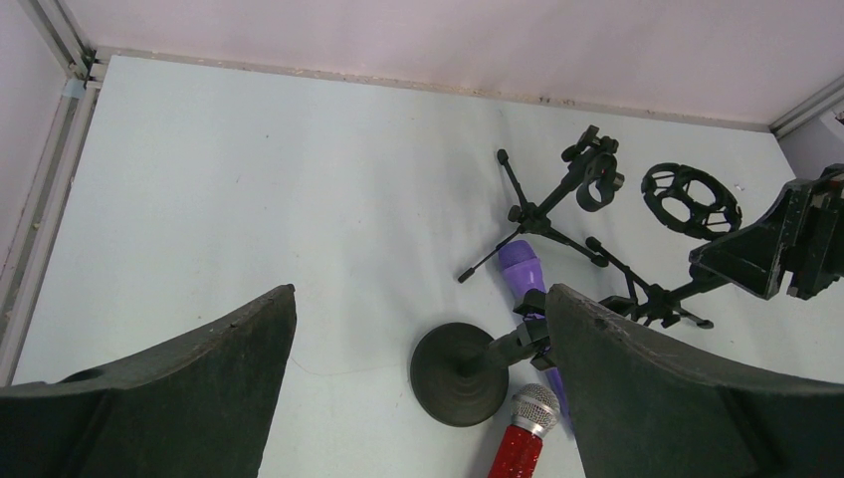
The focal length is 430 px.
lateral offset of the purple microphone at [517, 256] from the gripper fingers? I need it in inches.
right: 4.3
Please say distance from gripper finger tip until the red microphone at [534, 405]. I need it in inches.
13.3
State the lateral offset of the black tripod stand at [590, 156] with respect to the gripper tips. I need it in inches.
right: 6.4
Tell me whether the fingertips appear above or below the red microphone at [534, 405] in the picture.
above
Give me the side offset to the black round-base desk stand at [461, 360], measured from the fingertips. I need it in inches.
right: 1.6
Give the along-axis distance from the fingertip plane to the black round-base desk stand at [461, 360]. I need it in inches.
4.5
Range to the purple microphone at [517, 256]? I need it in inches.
19.9
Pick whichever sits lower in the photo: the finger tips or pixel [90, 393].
pixel [90, 393]
